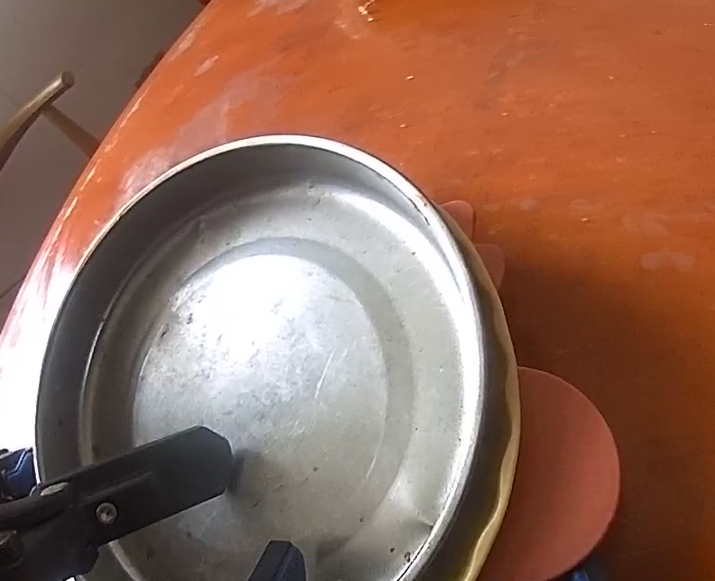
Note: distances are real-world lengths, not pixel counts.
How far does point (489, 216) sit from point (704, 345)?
8.1 cm

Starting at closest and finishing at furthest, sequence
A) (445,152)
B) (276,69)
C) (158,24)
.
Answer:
1. (445,152)
2. (276,69)
3. (158,24)

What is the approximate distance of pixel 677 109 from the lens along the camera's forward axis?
0.169 meters

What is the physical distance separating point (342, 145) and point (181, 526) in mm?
108

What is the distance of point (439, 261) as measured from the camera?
130 millimetres

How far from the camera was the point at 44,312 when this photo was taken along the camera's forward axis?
302 mm

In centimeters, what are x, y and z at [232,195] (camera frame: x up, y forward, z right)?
(2.9, 16.3, -3.7)

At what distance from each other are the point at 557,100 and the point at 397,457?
0.149m

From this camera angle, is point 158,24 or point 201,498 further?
point 158,24

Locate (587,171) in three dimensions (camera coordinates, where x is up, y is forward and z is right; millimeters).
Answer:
(42, 171, 74)

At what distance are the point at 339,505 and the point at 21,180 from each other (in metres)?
1.008

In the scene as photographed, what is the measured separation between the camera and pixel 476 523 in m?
0.095

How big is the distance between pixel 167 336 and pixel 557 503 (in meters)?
0.120

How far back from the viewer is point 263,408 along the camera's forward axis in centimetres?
14.0

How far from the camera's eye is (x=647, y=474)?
11.7 cm

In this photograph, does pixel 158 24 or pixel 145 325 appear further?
pixel 158 24

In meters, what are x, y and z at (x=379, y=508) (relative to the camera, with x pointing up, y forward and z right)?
(-0.048, 0.116, 0.004)

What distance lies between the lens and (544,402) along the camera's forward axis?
4.37 inches

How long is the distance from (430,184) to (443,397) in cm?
10.2

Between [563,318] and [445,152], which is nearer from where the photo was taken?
[563,318]

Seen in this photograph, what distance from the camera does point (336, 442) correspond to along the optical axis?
12.8 centimetres

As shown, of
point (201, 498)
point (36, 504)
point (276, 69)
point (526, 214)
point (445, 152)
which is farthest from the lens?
point (276, 69)

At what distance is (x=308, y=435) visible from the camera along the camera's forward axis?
13.2 cm
